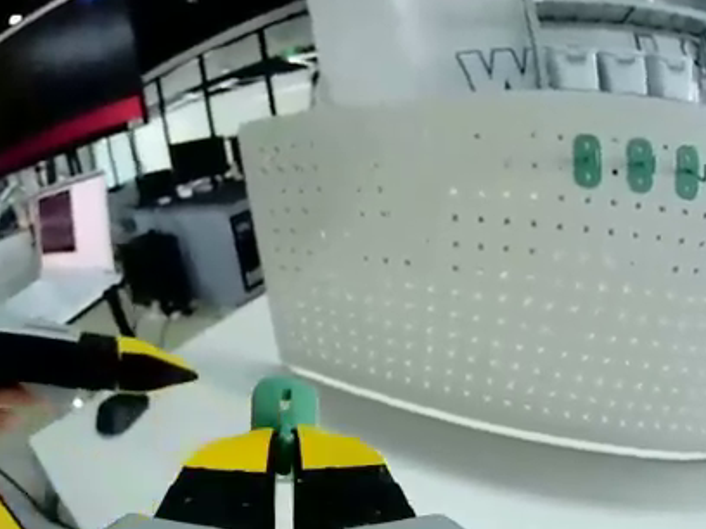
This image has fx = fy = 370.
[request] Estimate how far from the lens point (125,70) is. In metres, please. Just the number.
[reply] 0.49
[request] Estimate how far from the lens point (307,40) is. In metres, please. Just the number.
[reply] 3.33
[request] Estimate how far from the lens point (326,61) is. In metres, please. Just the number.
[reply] 2.60
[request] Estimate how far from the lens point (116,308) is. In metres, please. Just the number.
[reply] 0.81
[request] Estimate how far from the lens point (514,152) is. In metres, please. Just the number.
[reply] 0.29
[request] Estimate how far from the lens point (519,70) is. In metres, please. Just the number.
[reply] 2.18
